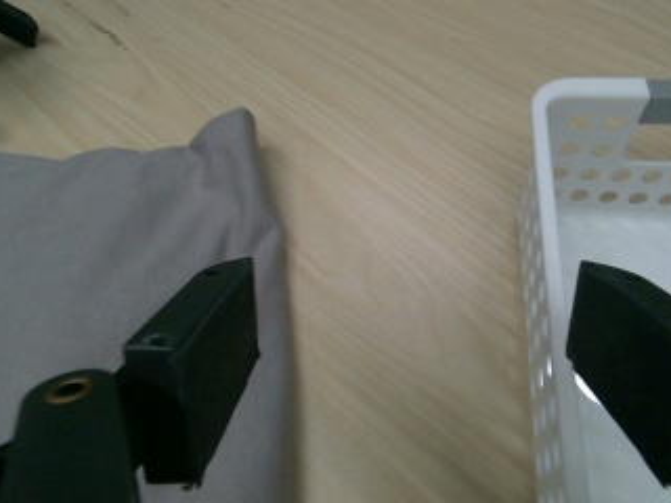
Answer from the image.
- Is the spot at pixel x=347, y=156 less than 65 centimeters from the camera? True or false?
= true
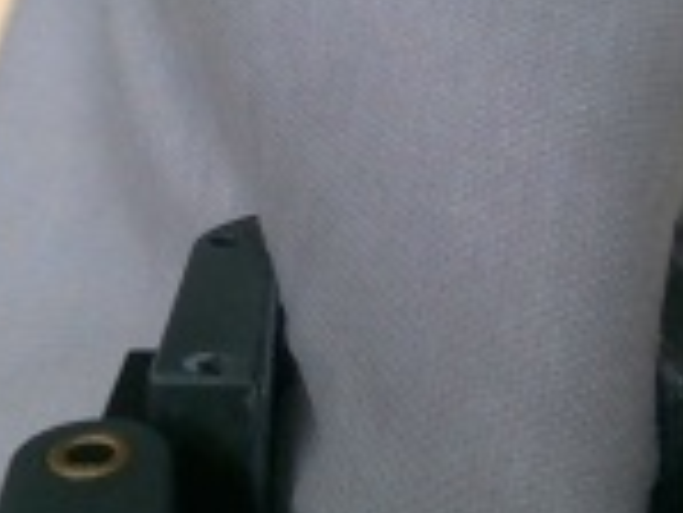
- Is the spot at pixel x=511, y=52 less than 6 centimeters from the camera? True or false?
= false
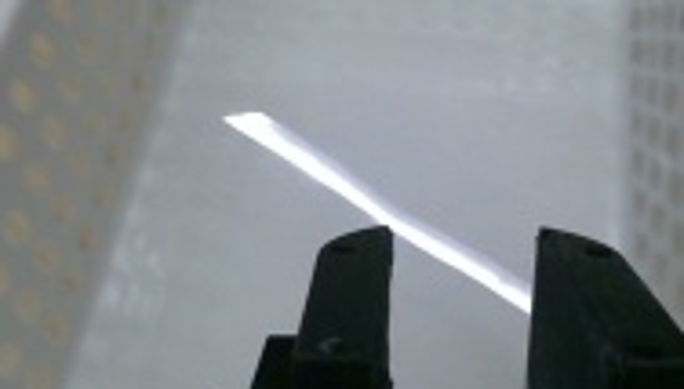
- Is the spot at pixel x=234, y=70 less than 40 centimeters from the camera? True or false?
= true
